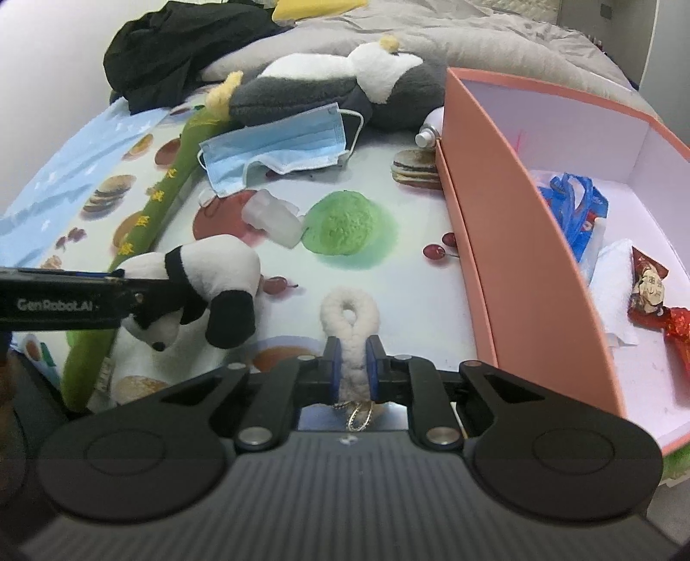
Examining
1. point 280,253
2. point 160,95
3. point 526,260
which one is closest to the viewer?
point 526,260

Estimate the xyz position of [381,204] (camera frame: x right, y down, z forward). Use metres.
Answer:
(0.030, -0.063, 0.317)

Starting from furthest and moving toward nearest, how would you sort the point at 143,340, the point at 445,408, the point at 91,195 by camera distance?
the point at 91,195 → the point at 143,340 → the point at 445,408

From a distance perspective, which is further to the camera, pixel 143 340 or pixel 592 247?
pixel 592 247

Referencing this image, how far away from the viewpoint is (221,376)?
8.1 cm

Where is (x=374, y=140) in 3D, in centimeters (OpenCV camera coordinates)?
(3.1, -17.0, 40.2)

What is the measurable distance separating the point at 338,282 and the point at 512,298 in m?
0.14

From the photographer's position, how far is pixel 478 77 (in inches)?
10.57

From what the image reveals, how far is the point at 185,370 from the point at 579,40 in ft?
5.05

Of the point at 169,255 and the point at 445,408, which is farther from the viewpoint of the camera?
the point at 169,255

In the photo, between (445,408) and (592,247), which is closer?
(445,408)

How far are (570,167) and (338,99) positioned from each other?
0.31 metres

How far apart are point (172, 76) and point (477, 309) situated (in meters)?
0.77

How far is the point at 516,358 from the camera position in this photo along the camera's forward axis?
0.14m

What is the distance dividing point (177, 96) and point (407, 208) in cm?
59.2

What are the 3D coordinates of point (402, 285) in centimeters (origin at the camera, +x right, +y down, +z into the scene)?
(4.0, 1.4, 25.1)

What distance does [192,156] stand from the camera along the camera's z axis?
0.35 metres

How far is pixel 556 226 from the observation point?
0.11 metres

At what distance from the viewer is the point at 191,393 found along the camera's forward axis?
72mm

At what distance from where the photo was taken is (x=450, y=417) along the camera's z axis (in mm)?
62

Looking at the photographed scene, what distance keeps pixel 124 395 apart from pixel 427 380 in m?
0.25

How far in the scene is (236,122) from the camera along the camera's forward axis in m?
0.38

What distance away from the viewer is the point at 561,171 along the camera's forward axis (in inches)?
13.34
